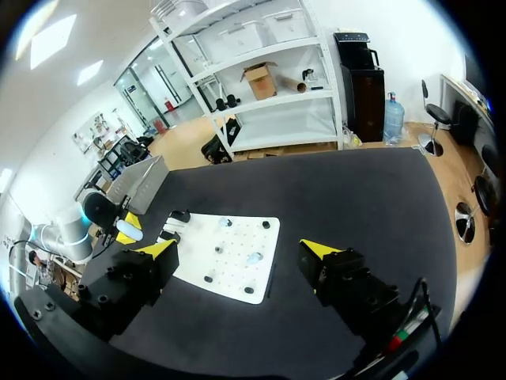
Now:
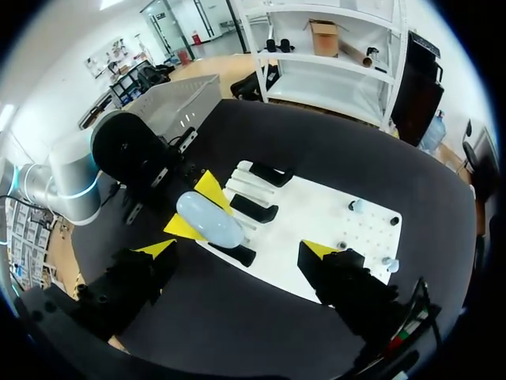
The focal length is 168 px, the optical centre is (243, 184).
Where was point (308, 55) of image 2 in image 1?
[252, 102]
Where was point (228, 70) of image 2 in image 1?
[200, 132]
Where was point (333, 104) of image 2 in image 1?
[289, 138]
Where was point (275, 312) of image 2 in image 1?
[186, 299]
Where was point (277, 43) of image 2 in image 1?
[225, 101]
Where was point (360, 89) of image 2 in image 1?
[312, 114]
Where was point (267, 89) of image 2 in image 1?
[230, 144]
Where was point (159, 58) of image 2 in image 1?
[138, 130]
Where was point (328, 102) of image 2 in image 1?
[284, 138]
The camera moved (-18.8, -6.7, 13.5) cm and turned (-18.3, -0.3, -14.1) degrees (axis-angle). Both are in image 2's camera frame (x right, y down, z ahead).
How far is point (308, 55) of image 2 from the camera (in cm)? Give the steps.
In image 1: (252, 102)
Lens distortion: too large to triangulate
Depth by eye ~ 88.4 cm
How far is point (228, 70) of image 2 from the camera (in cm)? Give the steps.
In image 1: (200, 132)
Lens distortion: too large to triangulate
Depth by eye ~ 229.2 cm
